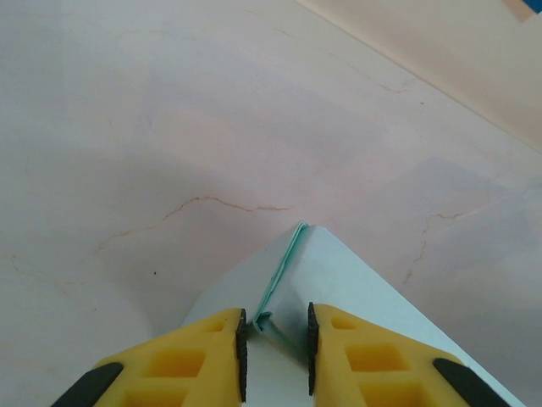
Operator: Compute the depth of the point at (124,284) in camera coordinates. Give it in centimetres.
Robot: 16.8 cm
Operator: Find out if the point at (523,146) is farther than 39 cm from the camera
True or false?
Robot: True
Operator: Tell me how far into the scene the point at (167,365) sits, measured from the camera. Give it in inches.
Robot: 2.8 in
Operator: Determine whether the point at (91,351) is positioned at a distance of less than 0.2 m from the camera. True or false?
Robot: True
